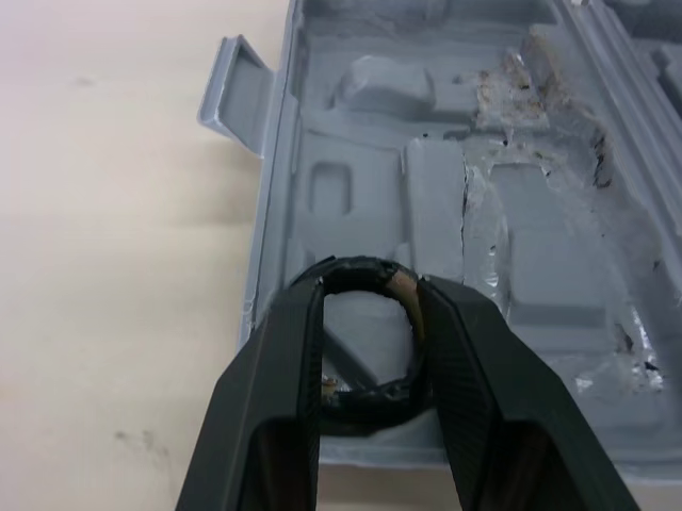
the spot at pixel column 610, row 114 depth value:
14.5 cm
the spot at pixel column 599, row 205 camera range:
13.8 cm
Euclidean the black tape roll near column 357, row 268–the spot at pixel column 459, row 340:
4.6 cm
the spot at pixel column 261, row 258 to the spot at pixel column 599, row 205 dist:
11.3 cm
